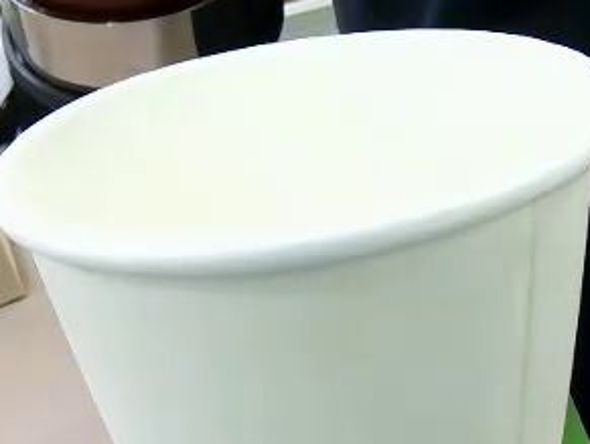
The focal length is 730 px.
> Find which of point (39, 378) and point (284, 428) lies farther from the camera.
It's point (39, 378).
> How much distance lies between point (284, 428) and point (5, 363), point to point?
Close to 40.9 cm.
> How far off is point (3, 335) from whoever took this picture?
The depth is 47.1 cm.
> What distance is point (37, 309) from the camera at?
About 49.7 cm from the camera.
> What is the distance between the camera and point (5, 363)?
43.6 cm, roughly.
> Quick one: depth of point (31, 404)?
It's 39.2 cm away.
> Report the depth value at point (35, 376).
Its depth is about 41.8 cm.
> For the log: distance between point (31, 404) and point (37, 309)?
approx 11.8 cm
